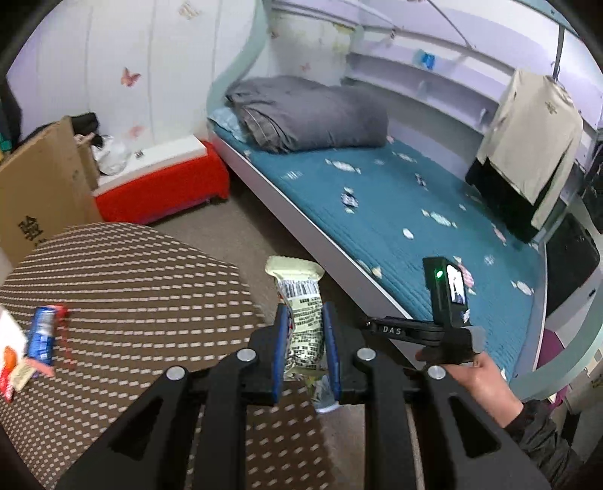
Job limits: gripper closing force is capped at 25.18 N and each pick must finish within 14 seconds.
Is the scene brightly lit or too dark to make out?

It is brightly lit, and the main objects are easy to make out.

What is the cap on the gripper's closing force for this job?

The closing force is capped at 25.18 N.

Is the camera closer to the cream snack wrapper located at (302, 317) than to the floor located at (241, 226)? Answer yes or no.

Yes.

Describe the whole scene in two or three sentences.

A black gripper with blue pads holds a pale wrapper in a bedroom, beside a surface with a brown patterned cover. Behind it is a bed with a blue-green patterned cover and a grey pillow, with shelves on the wall and a light top hanging nearby. A cardboard box and a red item stand to the left, and a hand grips a black device on the right.

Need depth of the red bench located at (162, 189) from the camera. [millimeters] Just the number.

1044

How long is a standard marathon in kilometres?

About 42.2 kilometres

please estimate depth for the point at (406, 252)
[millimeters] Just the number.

684

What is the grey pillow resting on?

The bed

